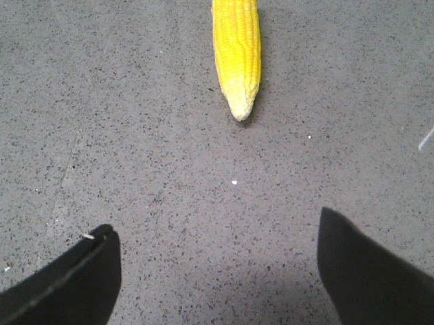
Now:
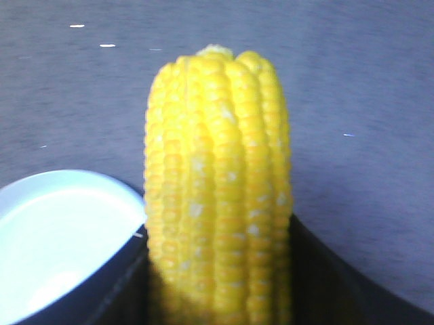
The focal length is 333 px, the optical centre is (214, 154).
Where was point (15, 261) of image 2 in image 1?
out of view
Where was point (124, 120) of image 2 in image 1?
out of view
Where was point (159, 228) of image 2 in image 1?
moved
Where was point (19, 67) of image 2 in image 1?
out of view
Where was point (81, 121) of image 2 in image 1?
out of view
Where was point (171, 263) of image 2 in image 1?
moved
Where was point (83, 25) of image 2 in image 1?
out of view
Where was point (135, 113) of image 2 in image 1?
out of view
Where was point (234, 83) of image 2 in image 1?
out of view
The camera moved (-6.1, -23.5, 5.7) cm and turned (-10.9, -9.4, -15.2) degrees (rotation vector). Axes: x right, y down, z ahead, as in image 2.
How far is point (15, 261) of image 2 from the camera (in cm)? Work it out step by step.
Match in image 1: out of view, so can't triangulate
Depth by eye: about 27.8 cm
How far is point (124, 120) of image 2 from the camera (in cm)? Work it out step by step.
Match in image 1: out of view, so can't triangulate
Depth by eye: about 33.1 cm
